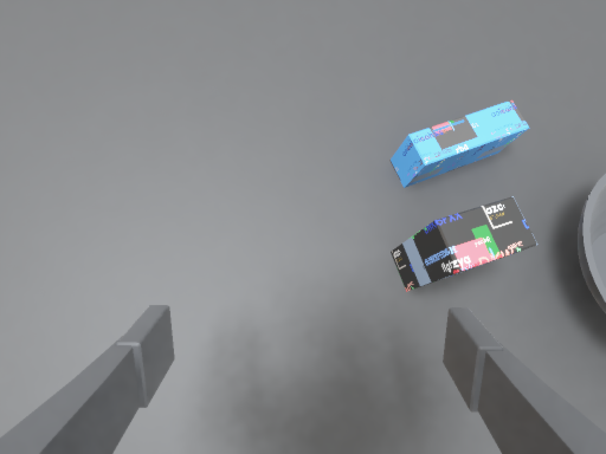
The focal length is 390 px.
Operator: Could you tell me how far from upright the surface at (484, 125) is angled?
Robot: 90°
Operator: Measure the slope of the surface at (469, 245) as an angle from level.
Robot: 0°
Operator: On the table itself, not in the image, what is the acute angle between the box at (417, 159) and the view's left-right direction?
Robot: 23°
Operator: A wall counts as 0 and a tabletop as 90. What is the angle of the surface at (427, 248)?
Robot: 0°
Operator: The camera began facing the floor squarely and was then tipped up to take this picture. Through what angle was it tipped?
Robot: 19°
